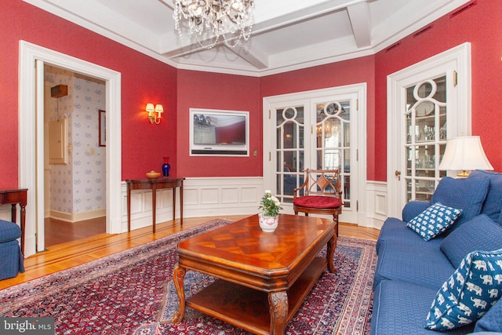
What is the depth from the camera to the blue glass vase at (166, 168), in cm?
419.5
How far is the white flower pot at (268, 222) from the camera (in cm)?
200.2
